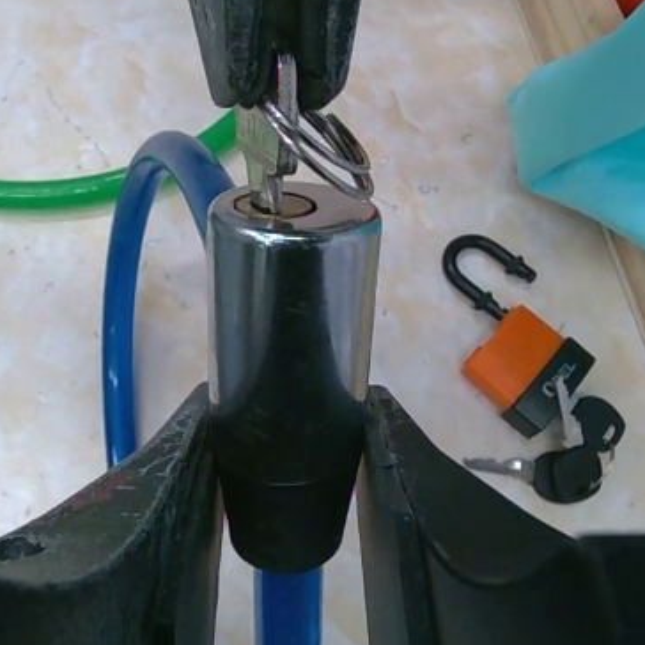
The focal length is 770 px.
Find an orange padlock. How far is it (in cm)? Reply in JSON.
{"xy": [530, 358], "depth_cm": 32.9}
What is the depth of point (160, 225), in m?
0.341
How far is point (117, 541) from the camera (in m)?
0.077
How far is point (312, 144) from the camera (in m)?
0.099
